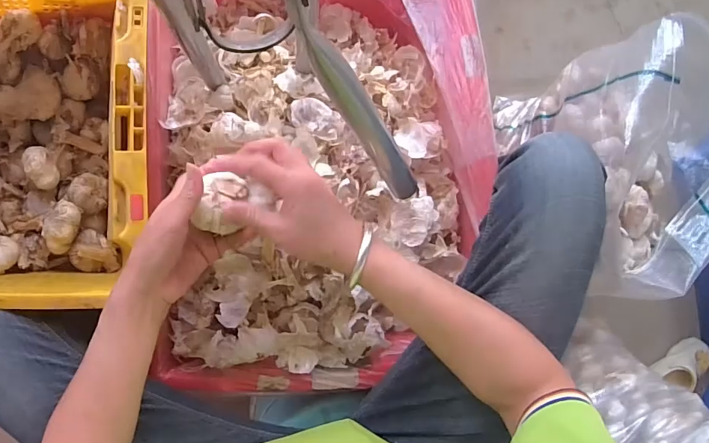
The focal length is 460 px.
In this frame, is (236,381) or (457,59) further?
(457,59)

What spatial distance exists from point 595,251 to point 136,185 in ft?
1.434

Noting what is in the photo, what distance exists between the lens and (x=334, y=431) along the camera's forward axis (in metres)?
0.410

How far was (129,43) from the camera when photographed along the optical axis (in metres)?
0.396

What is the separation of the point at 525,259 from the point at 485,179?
17.8 centimetres

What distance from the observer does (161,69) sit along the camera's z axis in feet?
1.617

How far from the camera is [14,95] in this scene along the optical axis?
1.513 ft

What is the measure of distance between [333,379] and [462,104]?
357 mm

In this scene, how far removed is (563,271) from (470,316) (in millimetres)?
91

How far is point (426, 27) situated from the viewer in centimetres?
57.5

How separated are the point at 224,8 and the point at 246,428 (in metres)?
0.549

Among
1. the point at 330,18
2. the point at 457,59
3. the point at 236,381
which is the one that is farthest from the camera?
the point at 330,18

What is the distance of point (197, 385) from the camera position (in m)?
0.484

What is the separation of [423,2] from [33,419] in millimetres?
669

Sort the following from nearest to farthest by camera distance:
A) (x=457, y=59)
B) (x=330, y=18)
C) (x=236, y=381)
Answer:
(x=236, y=381)
(x=457, y=59)
(x=330, y=18)

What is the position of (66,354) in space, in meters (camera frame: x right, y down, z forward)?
(-0.257, 0.137, 0.359)

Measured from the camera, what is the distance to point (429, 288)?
370 millimetres

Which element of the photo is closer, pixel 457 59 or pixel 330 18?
pixel 457 59

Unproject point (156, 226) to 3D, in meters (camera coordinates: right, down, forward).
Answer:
(-0.156, 0.006, 0.344)

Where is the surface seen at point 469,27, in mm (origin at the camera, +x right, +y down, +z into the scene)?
(158, -234, 540)

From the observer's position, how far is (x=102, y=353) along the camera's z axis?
325mm

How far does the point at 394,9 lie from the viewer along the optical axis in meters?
0.607
